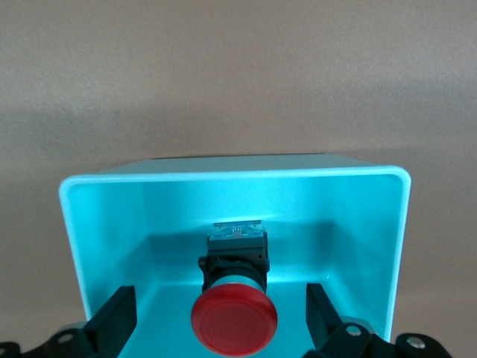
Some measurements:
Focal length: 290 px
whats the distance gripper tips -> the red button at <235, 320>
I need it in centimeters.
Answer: 4.4 centimeters
